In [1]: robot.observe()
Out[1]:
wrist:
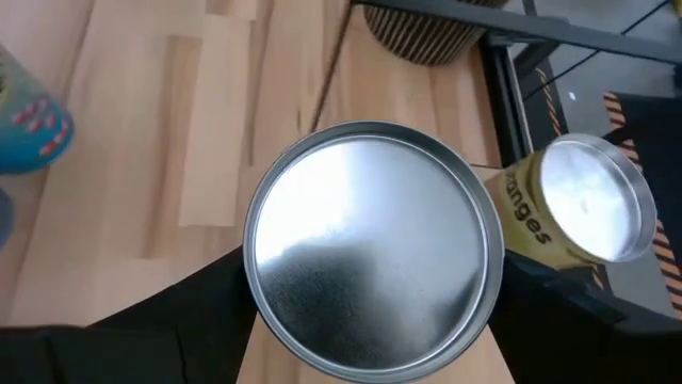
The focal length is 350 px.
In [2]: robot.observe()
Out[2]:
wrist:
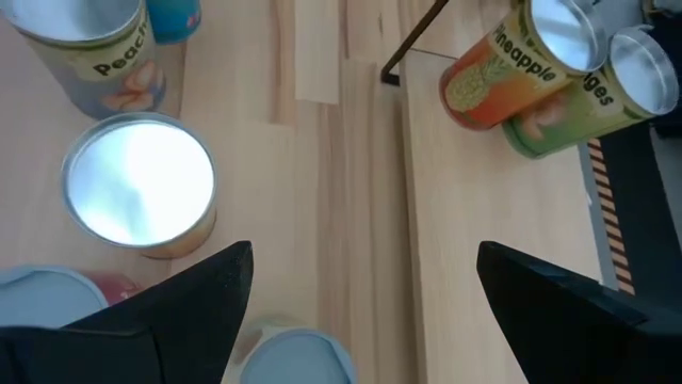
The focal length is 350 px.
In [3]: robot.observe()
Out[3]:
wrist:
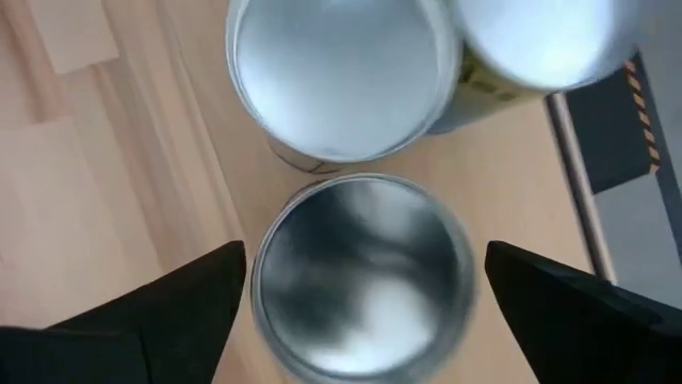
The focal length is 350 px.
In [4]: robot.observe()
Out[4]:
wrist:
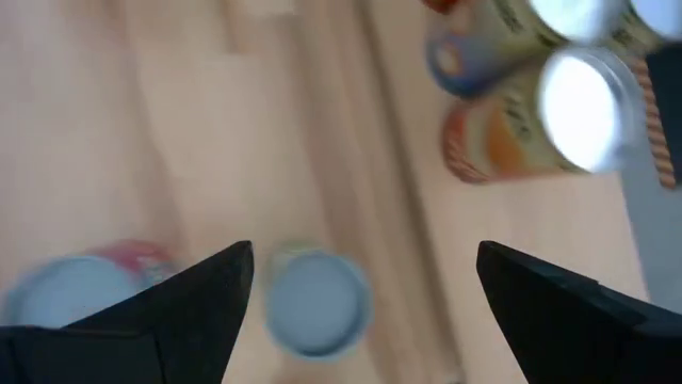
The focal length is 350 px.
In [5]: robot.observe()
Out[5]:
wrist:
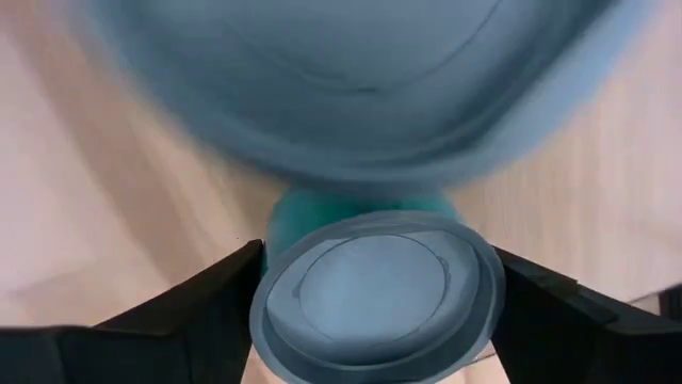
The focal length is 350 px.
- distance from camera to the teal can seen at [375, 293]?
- about 9.1 cm
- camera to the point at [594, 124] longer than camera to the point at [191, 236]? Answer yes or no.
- no
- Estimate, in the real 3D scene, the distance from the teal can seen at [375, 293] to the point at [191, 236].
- about 11.4 cm
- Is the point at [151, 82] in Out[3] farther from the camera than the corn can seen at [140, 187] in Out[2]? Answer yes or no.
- yes
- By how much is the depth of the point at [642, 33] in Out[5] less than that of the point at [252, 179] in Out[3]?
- 9.7 cm
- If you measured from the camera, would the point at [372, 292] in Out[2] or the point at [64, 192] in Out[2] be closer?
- the point at [64, 192] in Out[2]
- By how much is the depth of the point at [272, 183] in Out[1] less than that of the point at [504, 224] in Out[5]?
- 4.9 cm
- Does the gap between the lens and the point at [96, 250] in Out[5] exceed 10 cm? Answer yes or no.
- yes
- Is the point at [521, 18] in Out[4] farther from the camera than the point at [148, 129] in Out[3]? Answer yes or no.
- no
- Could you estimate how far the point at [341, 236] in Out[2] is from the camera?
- about 29.2 cm
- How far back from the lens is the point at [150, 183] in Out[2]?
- about 16.5 cm
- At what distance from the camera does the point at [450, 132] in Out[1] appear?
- about 34.3 cm
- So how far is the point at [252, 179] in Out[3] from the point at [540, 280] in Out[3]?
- about 19.0 cm
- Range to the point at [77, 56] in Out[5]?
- about 14.5 cm
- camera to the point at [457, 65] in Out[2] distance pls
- about 29.0 cm
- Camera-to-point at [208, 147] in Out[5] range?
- about 16.0 cm
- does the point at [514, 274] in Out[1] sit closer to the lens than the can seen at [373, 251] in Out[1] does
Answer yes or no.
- yes
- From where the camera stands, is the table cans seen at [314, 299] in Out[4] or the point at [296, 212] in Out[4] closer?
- the table cans seen at [314, 299] in Out[4]
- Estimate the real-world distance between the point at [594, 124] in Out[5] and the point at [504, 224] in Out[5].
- about 5.6 cm
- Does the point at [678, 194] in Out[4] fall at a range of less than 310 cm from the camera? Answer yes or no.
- yes
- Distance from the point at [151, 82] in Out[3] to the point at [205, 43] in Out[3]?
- about 4.4 cm
